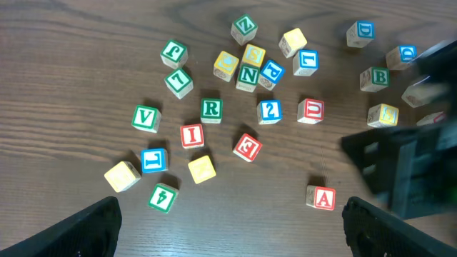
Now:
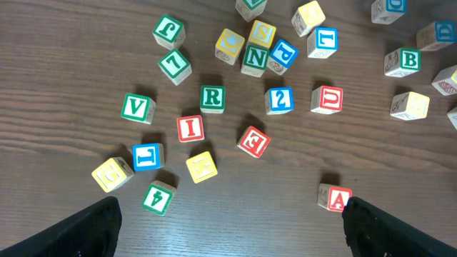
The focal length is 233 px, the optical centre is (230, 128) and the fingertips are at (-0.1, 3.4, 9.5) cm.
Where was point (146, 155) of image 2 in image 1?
[153, 159]
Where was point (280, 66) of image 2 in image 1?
[269, 82]
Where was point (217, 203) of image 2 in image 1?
[215, 203]
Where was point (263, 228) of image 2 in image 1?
[257, 227]
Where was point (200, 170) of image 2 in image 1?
[200, 172]
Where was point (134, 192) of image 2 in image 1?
[140, 193]
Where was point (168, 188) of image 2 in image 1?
[171, 189]
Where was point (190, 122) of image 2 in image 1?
[192, 129]
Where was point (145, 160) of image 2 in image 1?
[152, 163]
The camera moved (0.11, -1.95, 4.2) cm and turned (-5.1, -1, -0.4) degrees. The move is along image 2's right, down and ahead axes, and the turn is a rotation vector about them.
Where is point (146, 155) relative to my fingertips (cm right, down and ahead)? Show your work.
Match in image 1: (153, 159)
Lens distortion: small
Corrected for the turn = (153, 159) rotated by (5.1, 1, 0.4) degrees = (158, 137)
Disparity in y = 137 - 155 = -18 px
Pixels from centre = 137 - 128 = 9 px
Depth = (focal length * move down - pixels from centre * move ahead) / disparity = (233 * (-1.95) - 9 * 4.2) / (-18) = (-454.35 - 37.8) / (-18) = -492.15 / (-18) = 27.3 cm
Right of the camera = (x - centre x) * depth / focal length = (146 - 230) * 27.3 / 233 = -9.8 cm
Down from the camera = (y - centre y) * depth / focal length = (155 - 128) * 27.3 / 233 = 3.2 cm
From the fingertips = (right, down, depth) - fingertips = (-9.8, 3.2, 27.3) - (-0.1, 3.4, 9.5) = (-9.7, -0.2, 17.8) cm
Would the fingertips close on that exact spot? no
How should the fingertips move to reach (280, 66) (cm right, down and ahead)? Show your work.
Match in image 1: (269, 82)
Lens distortion: small
Corrected for the turn = (269, 82) rotated by (5.1, 1, 0.4) degrees = (275, 60)
Disparity in y = 60 - 66 = -6 px, too small to triangulate
Estimated depth ≈ 30.5 cm
Right of the camera = (x - centre x) * depth / focal length = (280 - 230) * 30.5 / 233 = 6.5 cm
Down from the camera = (y - centre y) * depth / focal length = (66 - 128) * 30.5 / 233 = -8.1 cm
From the fingertips = (right, down, depth) - fingertips = (6.5, -8.1, 30.5) - (-0.1, 3.4, 9.5) = (6.6, -11.5, 21.0) cm
Would the fingertips close on that exact spot? no
